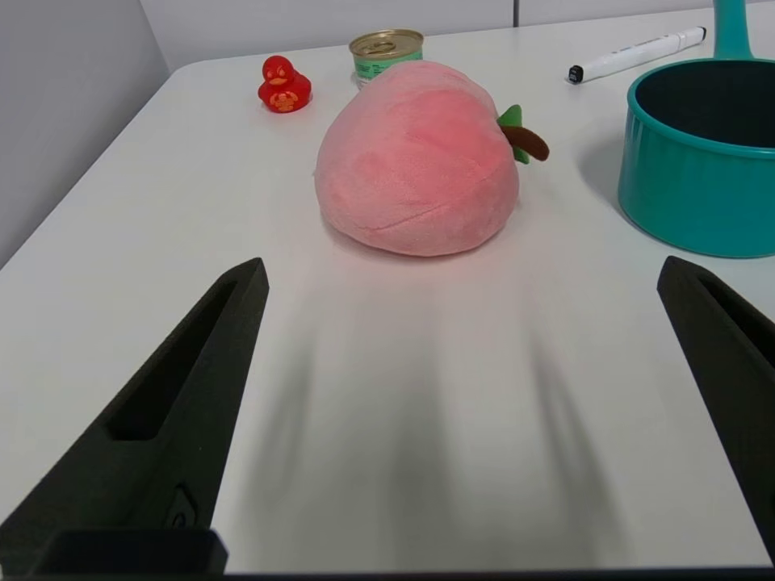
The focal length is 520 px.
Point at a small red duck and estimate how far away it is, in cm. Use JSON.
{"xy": [284, 91], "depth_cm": 43.6}
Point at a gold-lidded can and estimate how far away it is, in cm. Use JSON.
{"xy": [385, 47], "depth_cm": 45.0}
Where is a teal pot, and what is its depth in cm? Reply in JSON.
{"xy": [751, 127], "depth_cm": 30.3}
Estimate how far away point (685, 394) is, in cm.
20.5
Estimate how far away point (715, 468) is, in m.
0.18
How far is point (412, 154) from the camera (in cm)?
23.1
